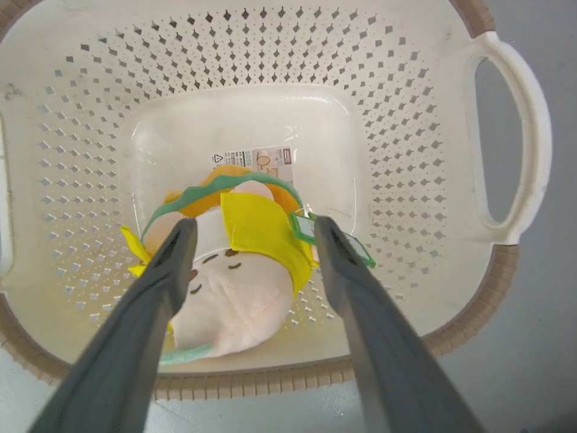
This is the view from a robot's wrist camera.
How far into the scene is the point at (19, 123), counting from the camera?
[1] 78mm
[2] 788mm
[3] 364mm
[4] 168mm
[4]
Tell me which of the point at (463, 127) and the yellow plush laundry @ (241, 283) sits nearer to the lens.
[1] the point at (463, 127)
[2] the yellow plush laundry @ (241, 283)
[2]
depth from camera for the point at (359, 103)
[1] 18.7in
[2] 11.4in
[2]
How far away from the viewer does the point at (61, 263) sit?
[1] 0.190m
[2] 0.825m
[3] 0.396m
[1]
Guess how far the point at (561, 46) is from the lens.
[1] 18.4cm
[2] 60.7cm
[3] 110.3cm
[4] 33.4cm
[4]
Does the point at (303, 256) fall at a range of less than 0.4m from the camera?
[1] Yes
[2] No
[1]
